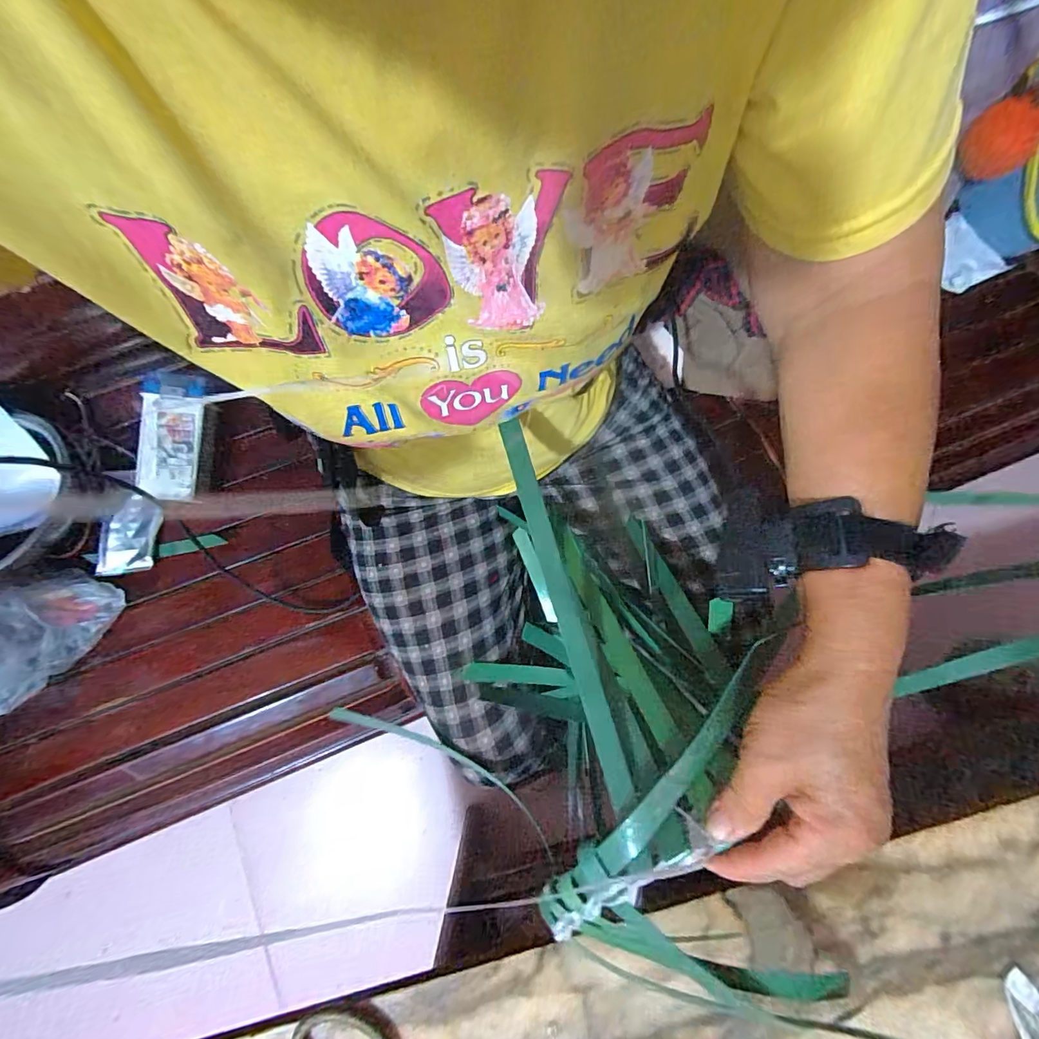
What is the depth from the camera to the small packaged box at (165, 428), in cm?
53.7
